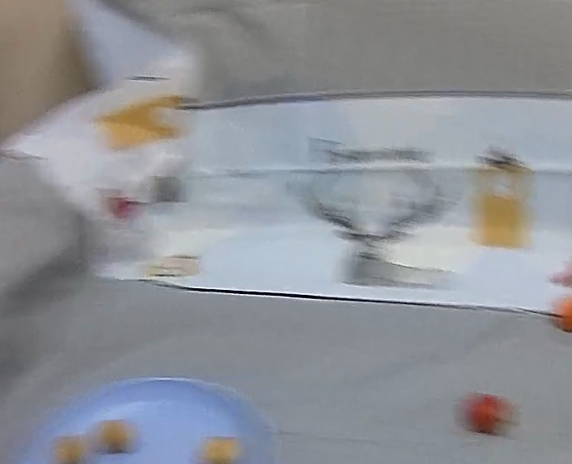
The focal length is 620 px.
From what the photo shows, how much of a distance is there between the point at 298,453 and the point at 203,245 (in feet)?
1.222

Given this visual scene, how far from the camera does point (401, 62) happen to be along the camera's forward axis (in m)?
0.693

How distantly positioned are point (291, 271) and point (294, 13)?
1.008ft

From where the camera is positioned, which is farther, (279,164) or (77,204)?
(279,164)

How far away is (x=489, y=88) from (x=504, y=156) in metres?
0.080

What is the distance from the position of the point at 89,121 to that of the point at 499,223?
49.7cm

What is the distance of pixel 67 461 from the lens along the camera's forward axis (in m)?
0.428

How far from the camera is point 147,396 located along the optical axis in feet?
1.602

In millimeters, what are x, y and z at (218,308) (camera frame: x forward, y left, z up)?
(639, 69, -77)

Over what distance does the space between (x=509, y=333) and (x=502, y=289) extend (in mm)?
83

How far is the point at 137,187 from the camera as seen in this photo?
746 millimetres

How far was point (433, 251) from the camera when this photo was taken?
27.41 inches

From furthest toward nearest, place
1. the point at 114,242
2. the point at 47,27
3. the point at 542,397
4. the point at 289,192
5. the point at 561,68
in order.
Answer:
the point at 47,27, the point at 289,192, the point at 114,242, the point at 561,68, the point at 542,397

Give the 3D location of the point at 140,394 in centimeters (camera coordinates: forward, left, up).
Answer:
(48.8, 12.1, -12.7)

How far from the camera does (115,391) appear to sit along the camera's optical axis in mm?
485

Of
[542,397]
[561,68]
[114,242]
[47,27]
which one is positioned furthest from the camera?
[47,27]

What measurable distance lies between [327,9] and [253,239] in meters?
0.290

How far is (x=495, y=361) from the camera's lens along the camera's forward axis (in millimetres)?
509

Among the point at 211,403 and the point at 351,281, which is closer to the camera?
the point at 211,403

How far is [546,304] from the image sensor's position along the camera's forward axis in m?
0.587

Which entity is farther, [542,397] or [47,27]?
[47,27]

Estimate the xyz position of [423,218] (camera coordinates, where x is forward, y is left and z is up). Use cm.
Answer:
(72.5, -16.1, 1.8)

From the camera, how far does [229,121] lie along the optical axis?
0.765 metres
